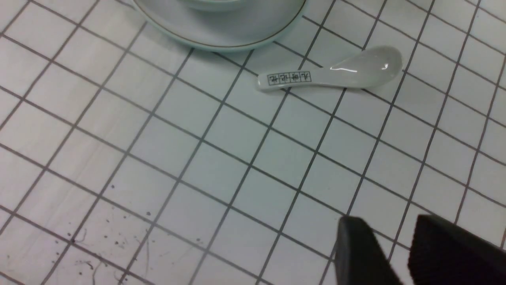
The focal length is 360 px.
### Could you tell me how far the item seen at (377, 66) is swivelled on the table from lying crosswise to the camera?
around 4°

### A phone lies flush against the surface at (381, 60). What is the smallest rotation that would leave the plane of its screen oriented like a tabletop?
around 30°

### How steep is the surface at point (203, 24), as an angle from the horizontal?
around 8°

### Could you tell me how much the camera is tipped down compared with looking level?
around 73°

